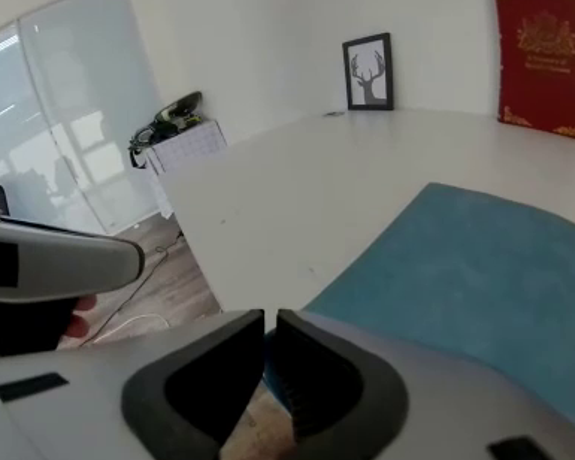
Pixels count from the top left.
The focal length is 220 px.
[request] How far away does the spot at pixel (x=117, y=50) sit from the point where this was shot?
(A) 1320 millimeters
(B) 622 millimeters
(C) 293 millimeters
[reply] A
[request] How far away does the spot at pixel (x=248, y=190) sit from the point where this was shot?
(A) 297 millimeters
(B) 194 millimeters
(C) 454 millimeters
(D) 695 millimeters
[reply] A
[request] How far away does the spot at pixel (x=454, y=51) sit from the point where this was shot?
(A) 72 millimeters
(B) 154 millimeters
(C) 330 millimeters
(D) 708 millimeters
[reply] C
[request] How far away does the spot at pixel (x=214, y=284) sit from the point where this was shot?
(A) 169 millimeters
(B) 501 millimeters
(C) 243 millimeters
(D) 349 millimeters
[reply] A
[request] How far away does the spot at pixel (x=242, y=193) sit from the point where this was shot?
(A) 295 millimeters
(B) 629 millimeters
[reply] A
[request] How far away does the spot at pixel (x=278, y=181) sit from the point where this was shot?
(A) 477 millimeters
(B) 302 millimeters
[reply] B
